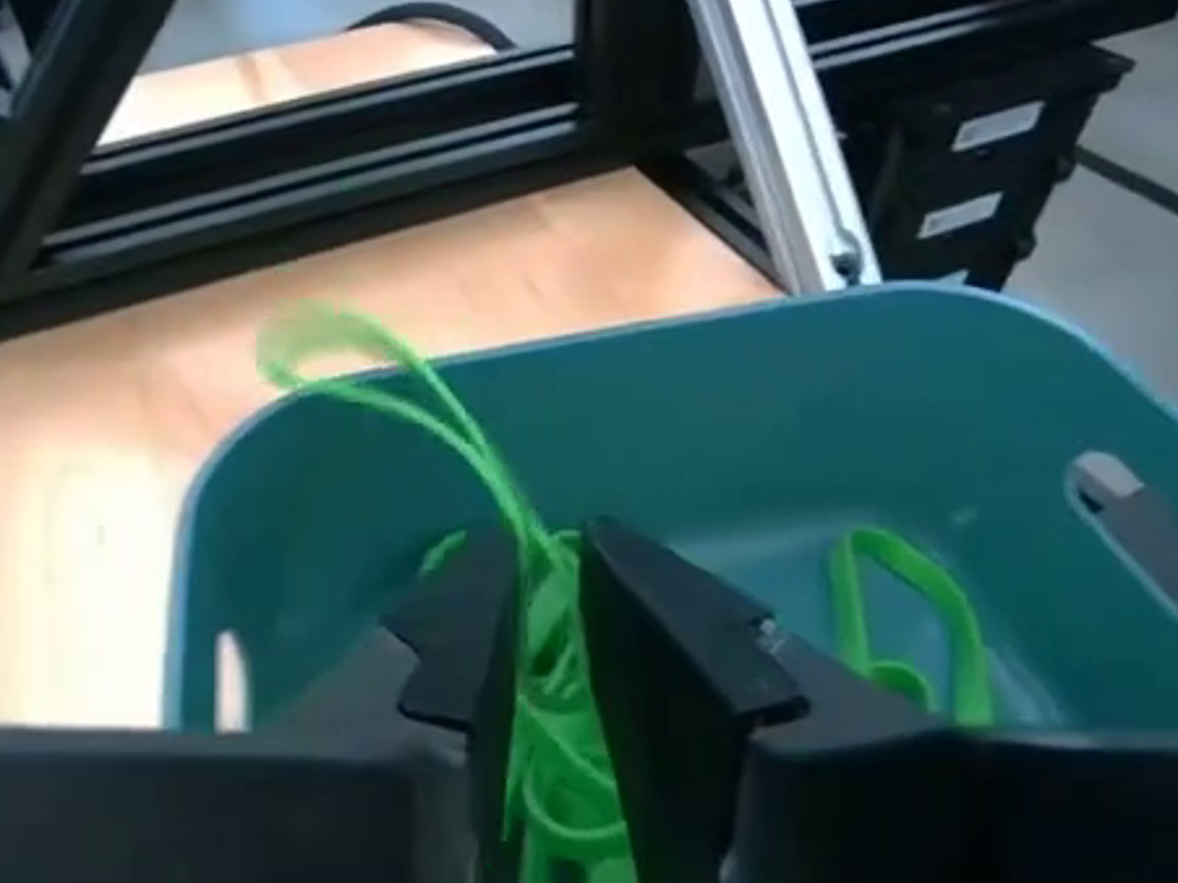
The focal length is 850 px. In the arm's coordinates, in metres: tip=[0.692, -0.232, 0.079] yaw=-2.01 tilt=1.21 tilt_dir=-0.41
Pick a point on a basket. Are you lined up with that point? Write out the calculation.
Basket: pixel (1043, 414)
Going straight down, the gripper lands at: (552, 705)
Offset right in the picture: about 0.095 m
Offset up in the picture: about 0.050 m
Picture right, in the arm's axes = (cos(yaw), sin(yaw)) = (cos(-2.01), sin(-2.01)) = (-0.425, -0.905)
Picture up, in the arm's axes = (-sin(yaw), cos(yaw)) = (0.905, -0.425)
Move = offset right * picture right + offset up * picture up = 0.095 * (-0.425, -0.905) + 0.050 * (0.905, -0.425) = (0.005, -0.107) m
New position = tip + move = (0.692, -0.232) + (0.005, -0.107) = (0.697, -0.339) m
Distance to move = sqrt(0.005^2 + (-0.107)^2) = 0.107 m
Lined up (within 0.02 m)? 0.107 >= 0.02, so no
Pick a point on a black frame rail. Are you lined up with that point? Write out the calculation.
Black frame rail: pixel (309, 152)
Going straight down, the gripper lands at: (552, 705)
Offset right in the picture: about -0.071 m
Offset up in the picture: about 0.217 m
Picture right, in the arm's axes = (cos(yaw), sin(yaw)) = (cos(-2.01), sin(-2.01)) = (-0.425, -0.905)
Picture up, in the arm's axes = (-sin(yaw), cos(yaw)) = (0.905, -0.425)
Move = offset right * picture right + offset up * picture up = -0.071 * (-0.425, -0.905) + 0.217 * (0.905, -0.425) = (0.227, -0.028) m
New position = tip + move = (0.692, -0.232) + (0.227, -0.028) = (0.919, -0.260) m
Distance to move = sqrt(0.227^2 + (-0.028)^2) = 0.229 m
Lined up (within 0.02 m)? 0.229 >= 0.02, so no
